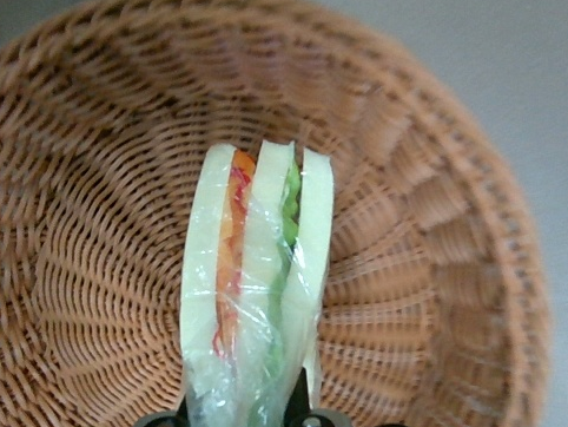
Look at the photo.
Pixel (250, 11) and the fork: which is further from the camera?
no fork in this image

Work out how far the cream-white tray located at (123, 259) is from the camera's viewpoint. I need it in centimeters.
no cream-white tray in this image

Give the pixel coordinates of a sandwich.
(256, 296)

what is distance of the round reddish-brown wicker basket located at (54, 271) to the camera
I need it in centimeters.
around 25.2 centimeters

